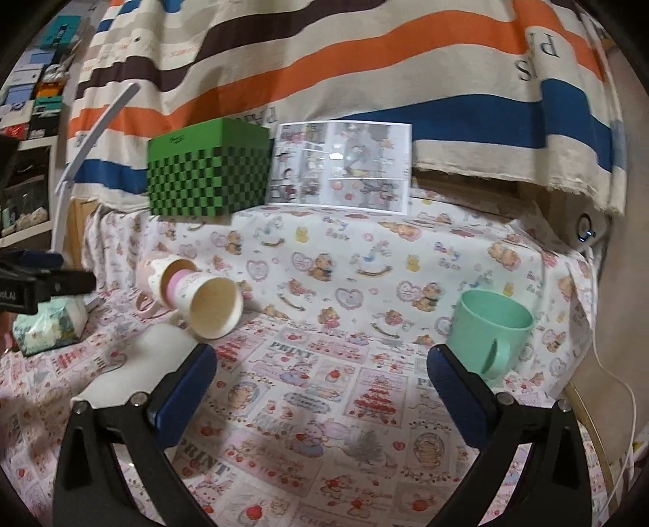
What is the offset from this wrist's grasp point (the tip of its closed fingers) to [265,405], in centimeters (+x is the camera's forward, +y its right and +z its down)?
(6.6, -5.2, 8.1)

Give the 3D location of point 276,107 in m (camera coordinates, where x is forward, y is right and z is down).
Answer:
(0.371, -0.084, -0.299)

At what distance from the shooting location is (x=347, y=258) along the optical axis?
0.279 meters

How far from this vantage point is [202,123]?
0.250m

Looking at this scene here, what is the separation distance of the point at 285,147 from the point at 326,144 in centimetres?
6.9

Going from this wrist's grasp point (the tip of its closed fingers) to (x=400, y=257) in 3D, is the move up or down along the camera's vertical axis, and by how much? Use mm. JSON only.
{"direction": "up", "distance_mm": 54}

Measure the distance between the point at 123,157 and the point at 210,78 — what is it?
0.260 metres

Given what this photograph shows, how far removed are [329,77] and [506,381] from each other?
0.502 meters

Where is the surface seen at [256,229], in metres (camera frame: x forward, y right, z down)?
(0.306, -0.084, -0.056)

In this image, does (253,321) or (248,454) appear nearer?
(248,454)

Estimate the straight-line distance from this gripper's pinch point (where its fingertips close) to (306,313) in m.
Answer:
0.203

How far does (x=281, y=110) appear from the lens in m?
0.372

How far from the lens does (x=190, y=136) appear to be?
0.856 ft

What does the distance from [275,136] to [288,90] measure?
0.304 ft

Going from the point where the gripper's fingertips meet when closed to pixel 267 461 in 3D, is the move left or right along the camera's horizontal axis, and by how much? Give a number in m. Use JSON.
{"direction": "left", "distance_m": 0.042}

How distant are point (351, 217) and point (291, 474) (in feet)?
0.867

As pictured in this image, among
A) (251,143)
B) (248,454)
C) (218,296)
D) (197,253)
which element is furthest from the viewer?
(197,253)

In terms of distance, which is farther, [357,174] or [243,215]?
[357,174]

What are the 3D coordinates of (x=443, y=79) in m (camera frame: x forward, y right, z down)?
(0.221, 0.157, -0.253)

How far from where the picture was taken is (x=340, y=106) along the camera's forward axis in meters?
0.342

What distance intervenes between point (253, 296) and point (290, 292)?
0.060m

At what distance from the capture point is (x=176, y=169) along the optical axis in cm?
28.6

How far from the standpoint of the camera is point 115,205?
1.235ft

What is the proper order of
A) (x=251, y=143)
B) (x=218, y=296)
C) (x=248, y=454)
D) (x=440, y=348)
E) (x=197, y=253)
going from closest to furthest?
(x=440, y=348) < (x=248, y=454) < (x=218, y=296) < (x=251, y=143) < (x=197, y=253)

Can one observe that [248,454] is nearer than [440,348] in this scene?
No

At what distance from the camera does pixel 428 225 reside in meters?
0.281

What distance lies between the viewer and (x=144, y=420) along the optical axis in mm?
51
